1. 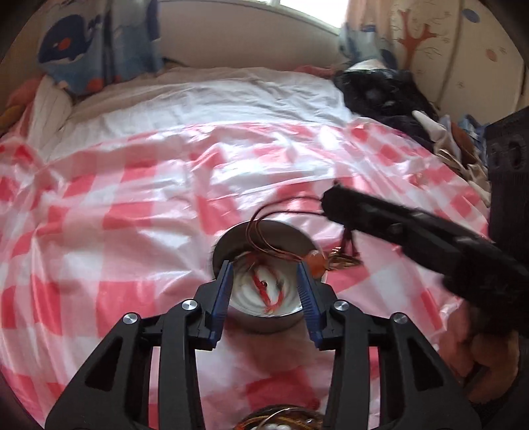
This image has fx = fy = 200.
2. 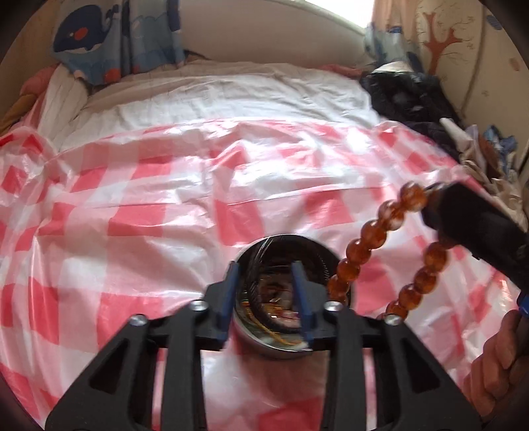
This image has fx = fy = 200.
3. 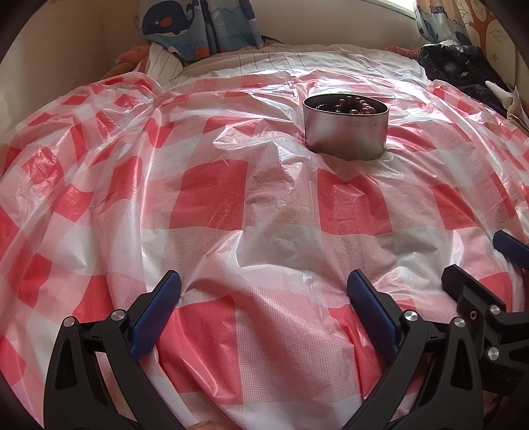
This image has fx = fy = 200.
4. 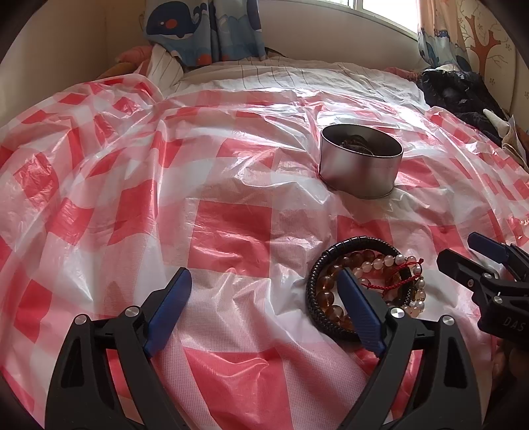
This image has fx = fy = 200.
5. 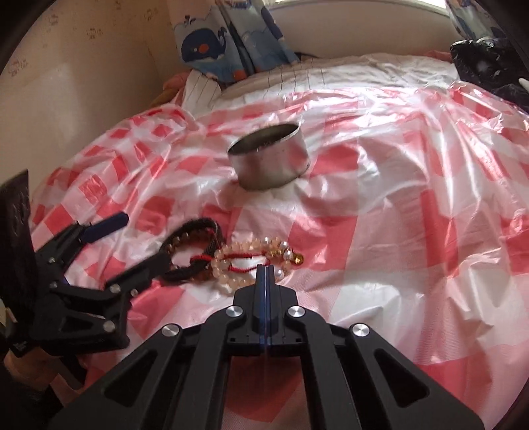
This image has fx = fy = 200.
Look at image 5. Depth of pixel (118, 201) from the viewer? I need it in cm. Close to 34.6 centimeters.
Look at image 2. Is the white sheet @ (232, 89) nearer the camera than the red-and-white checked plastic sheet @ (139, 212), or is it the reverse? the red-and-white checked plastic sheet
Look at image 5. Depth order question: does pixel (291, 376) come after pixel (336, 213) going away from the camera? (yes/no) no
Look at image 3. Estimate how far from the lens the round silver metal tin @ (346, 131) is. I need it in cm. The round silver metal tin @ (346, 131) sits about 16.8 centimeters away.
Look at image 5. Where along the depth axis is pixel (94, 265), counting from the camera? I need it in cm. 19.4 centimeters from the camera.
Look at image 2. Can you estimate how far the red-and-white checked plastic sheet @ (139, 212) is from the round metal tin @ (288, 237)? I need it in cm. Looks like 14.6 centimeters.
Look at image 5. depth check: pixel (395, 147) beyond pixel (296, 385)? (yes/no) yes
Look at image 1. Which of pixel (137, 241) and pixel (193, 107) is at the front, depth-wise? The nearer one is pixel (137, 241).
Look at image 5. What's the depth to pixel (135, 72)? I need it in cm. About 75.6 centimeters.
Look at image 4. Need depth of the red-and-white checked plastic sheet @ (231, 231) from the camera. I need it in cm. Around 14.5 centimeters.
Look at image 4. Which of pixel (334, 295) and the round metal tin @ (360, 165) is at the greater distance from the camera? That would be the round metal tin @ (360, 165).
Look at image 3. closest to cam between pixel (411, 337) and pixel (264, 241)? Pixel (411, 337) is closer to the camera.
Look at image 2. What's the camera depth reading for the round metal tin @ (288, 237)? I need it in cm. About 17.2 centimeters from the camera.
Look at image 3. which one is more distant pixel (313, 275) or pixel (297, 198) Pixel (297, 198) lies farther out.
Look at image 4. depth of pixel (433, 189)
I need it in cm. The depth is 18.6 centimeters.
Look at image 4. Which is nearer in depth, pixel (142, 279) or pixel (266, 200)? Pixel (142, 279) is the nearer one.
